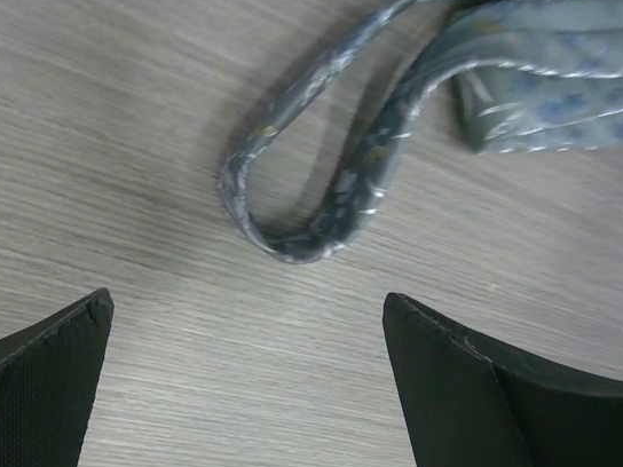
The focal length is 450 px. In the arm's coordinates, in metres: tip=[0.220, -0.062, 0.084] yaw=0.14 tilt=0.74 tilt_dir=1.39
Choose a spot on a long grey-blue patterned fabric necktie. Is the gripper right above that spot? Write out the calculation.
Long grey-blue patterned fabric necktie: at (534, 56)
Spot straight below the gripper: (211, 258)
Error right in the image ≈ 0.135 m
Error up in the image ≈ 0.091 m
Image right, in the arm's axes = (cos(yaw), sin(yaw)) = (cos(0.14), sin(0.14)) = (0.990, 0.140)
Image up, in the arm's axes = (-sin(yaw), cos(yaw)) = (-0.140, 0.990)
Move = error right * image right + error up * image up = 0.135 * (0.990, 0.140) + 0.091 * (-0.140, 0.990) = (0.121, 0.109) m
Target = tip + move = (0.220, -0.062) + (0.121, 0.109) = (0.341, 0.047) m
Distance to move = sqrt(0.121^2 + 0.109^2) = 0.163 m
Lined up (within 0.02 m)? 0.163 >= 0.02, so no
